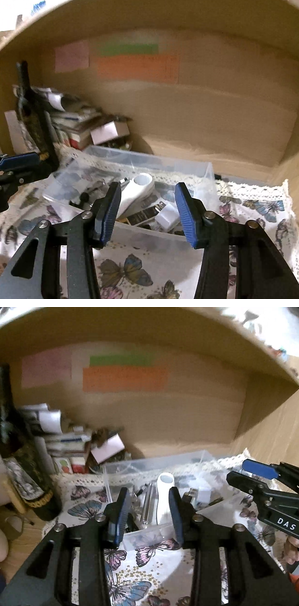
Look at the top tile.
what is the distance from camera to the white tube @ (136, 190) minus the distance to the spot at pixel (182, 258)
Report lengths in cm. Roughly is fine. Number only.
8

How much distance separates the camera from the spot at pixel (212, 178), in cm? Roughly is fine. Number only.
23

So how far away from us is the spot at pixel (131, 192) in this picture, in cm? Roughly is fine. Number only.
26

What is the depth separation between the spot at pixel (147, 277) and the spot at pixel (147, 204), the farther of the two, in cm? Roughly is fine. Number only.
12

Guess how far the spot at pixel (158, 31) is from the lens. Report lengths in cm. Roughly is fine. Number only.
25

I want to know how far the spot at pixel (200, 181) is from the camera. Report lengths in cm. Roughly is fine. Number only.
30

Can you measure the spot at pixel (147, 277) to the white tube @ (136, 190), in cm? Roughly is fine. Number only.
15

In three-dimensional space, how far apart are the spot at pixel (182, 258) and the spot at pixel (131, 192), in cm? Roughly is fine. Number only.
14

